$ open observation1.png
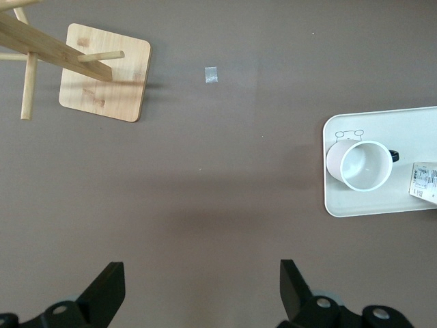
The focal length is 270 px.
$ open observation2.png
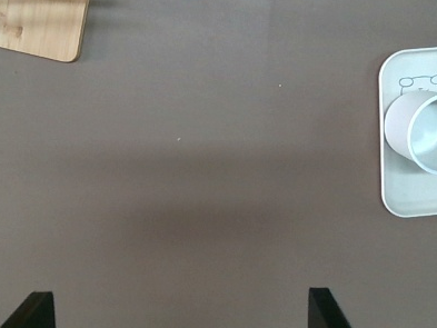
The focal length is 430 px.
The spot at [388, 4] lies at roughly 0.526 m from the camera.
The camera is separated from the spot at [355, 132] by 0.562 m.
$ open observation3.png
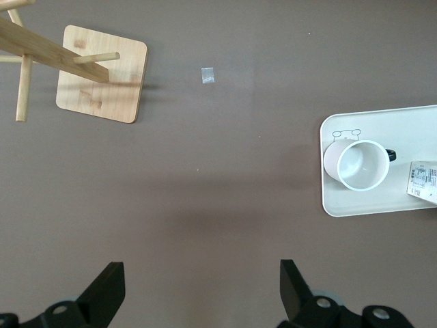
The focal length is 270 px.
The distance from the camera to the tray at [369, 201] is 0.576 m.
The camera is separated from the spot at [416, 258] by 0.599 m.
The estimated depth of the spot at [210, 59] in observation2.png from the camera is 0.535 m.
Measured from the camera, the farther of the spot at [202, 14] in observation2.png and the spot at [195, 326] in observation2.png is the spot at [195, 326] in observation2.png.
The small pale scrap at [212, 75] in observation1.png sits 0.529 m from the camera.
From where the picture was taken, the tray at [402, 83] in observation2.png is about 0.548 m away.
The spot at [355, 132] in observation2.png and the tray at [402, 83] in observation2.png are 0.085 m apart.
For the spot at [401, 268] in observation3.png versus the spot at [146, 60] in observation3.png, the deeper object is the spot at [401, 268] in observation3.png.
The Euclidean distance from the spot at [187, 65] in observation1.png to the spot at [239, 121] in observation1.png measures 0.151 m.
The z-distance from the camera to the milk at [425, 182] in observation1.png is 0.551 m.
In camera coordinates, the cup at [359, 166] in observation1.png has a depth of 0.564 m.
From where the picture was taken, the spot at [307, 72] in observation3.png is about 0.531 m away.
